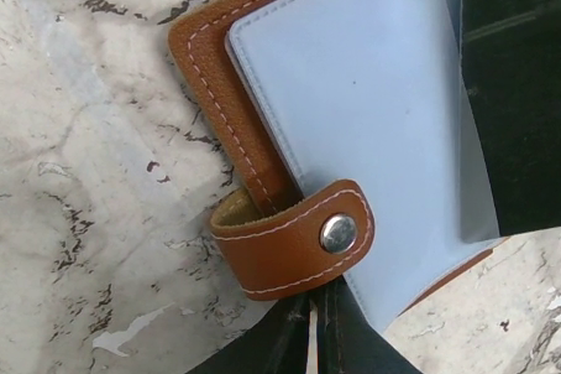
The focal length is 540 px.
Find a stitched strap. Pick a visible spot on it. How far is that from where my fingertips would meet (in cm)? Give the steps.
Where the fingertips would meet: pixel (314, 291), depth ≈ 14.9 cm
Stitched strap: pixel (279, 260), depth ≈ 12.2 cm
Ahead = object depth - fingertip depth = 12.2 - 14.9 = -2.7 cm
Right of the fingertips ≈ -0.7 cm
Down from the fingertips ≈ -1.0 cm
Straight-line distance = √(ahead² + right² + down²) = √((-2.7)² + (-0.7)² + (-1.0)²) = 3.0 cm
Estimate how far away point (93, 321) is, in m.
0.129
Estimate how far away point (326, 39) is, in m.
0.117
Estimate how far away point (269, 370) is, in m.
0.083
